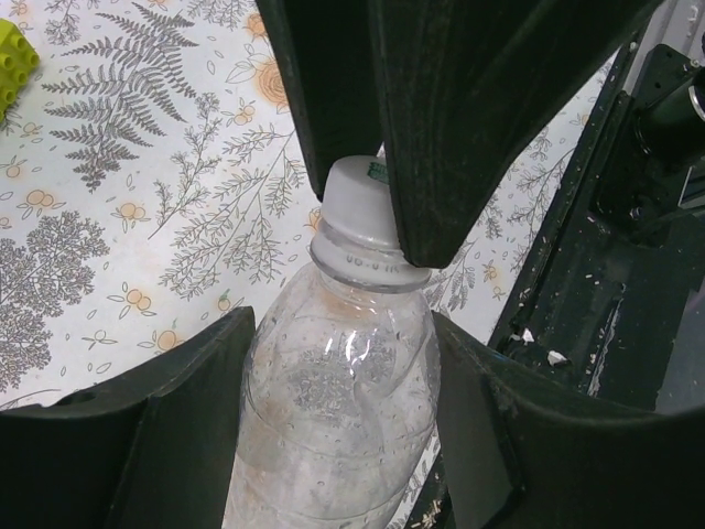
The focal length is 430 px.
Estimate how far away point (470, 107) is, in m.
0.075
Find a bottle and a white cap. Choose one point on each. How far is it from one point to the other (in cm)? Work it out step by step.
Bottle: pixel (342, 377), depth ≈ 10.7 cm
White cap: pixel (356, 208), depth ≈ 9.7 cm
Offset in the image plane ≈ 4.0 cm
Depth offset = 10.7 − 9.7 = 1.0 cm
Total distance = √(offset in the image plane² + depth offset²) = √(4.0² + 1.0²) = 4.1 cm
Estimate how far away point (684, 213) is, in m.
0.373
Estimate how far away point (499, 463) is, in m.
0.080
